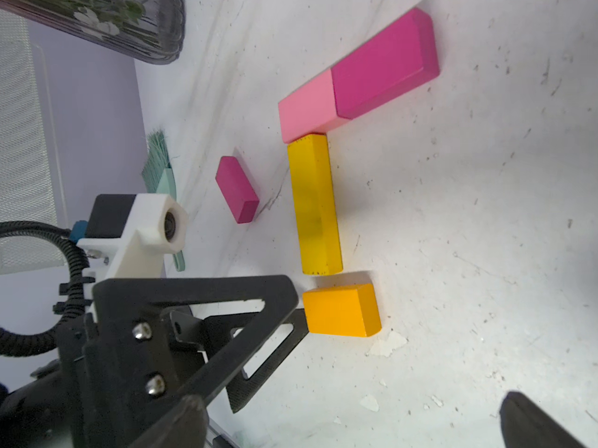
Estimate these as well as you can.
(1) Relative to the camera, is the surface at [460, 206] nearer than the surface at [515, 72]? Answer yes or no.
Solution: No.
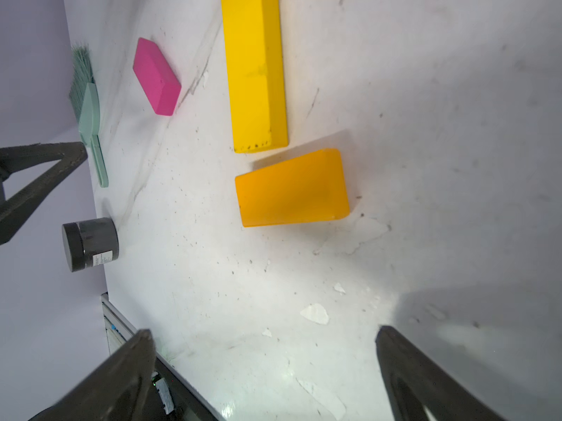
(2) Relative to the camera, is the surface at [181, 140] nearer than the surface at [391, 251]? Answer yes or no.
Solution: No.
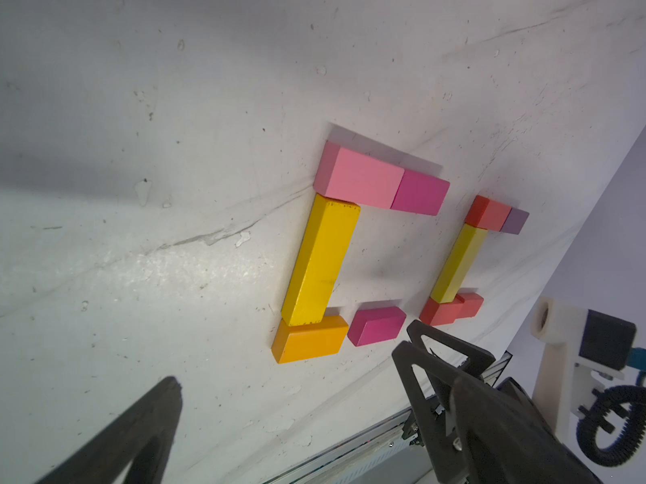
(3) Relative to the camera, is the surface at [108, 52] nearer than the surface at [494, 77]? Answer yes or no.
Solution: Yes.
